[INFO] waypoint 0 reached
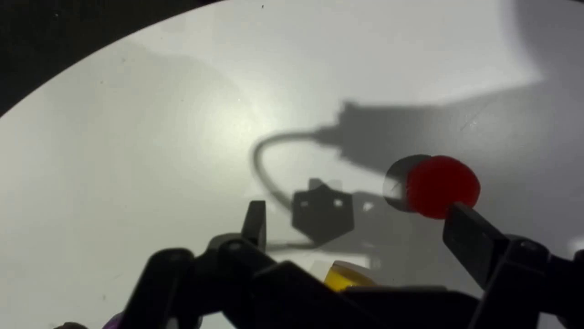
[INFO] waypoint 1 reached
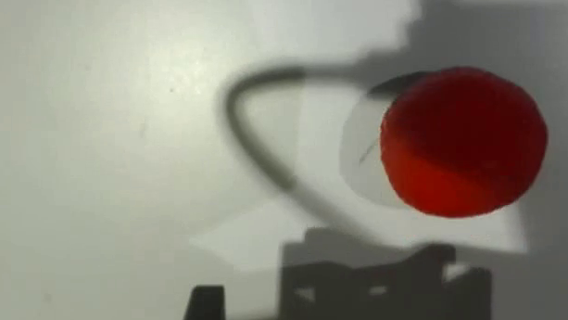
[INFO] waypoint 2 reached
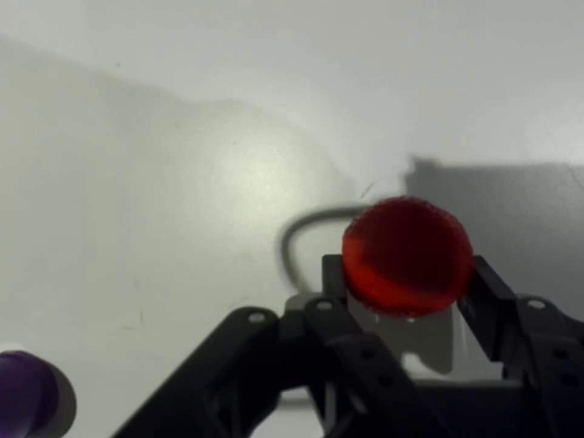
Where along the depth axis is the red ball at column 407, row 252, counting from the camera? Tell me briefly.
Looks like 5.7 in.

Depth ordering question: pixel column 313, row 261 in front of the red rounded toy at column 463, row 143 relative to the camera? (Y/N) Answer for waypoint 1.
N

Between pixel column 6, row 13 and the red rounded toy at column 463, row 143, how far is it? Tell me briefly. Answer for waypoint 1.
roughly 6.1 in

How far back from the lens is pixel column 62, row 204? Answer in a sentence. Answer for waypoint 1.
It's about 9.3 in away.

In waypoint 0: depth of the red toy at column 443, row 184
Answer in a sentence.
It's about 8.5 in away.

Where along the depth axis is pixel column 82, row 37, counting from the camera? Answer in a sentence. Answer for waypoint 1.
It's about 9.0 in away.

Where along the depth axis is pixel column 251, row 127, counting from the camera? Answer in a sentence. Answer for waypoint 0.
Pixel column 251, row 127 sits about 10.2 in away.

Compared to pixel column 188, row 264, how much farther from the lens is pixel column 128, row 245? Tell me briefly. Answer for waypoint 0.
6.8 in, approximately.

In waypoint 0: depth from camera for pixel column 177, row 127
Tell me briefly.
Depth: 10.4 in.

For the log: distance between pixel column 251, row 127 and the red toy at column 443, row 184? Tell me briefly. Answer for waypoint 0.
Looks like 5.6 in.

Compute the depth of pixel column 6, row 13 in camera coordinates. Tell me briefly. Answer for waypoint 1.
About 9.0 in from the camera.

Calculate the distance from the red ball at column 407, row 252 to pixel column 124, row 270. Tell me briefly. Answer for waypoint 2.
About 5.9 in apart.

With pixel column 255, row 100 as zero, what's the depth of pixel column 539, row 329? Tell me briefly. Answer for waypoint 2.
Approximately -4.2 in.

